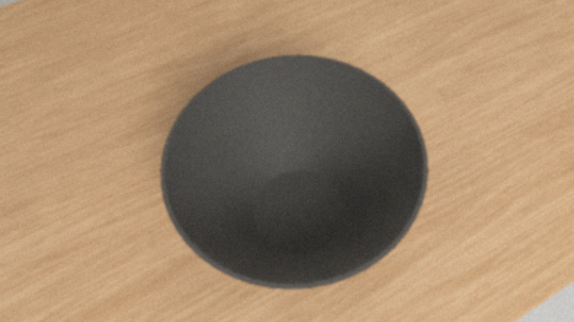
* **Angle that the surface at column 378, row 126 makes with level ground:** 66 degrees
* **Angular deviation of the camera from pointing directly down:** 29 degrees
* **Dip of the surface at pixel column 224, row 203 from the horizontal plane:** 59 degrees
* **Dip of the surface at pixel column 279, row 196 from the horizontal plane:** 0 degrees
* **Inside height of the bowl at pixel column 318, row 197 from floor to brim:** 96 millimeters
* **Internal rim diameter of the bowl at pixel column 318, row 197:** 175 millimeters
